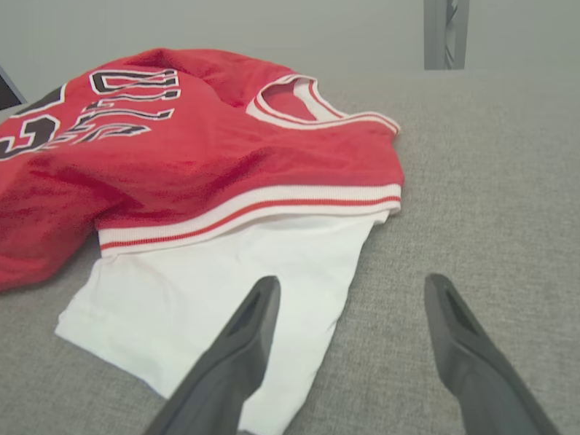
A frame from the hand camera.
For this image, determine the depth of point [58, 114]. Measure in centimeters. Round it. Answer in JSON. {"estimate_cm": 27}
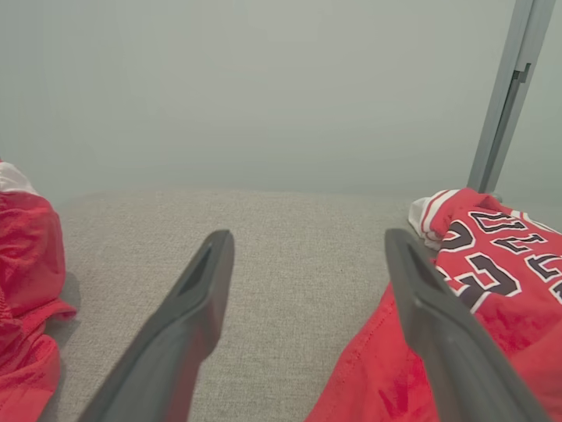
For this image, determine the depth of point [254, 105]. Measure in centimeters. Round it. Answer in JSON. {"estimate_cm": 74}
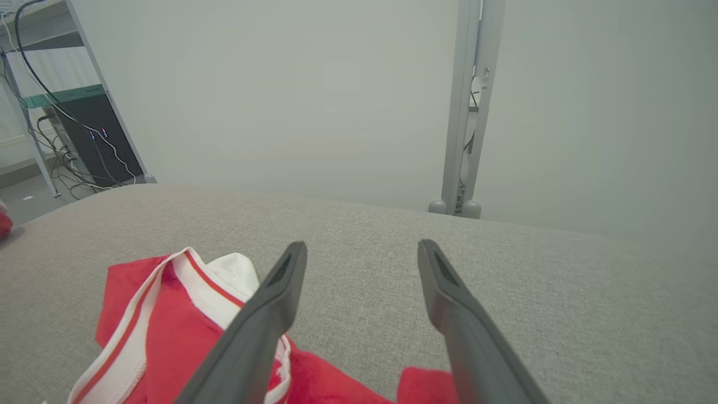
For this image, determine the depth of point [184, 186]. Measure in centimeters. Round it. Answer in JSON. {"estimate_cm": 50}
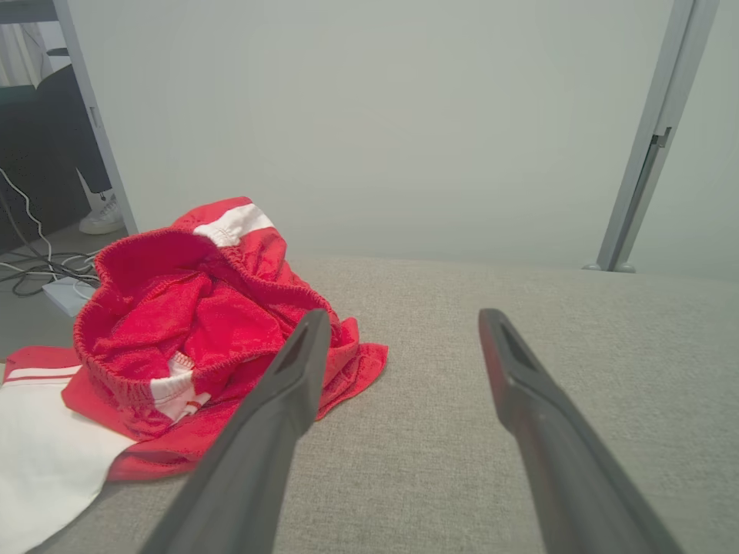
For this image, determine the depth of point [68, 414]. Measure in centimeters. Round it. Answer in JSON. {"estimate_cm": 24}
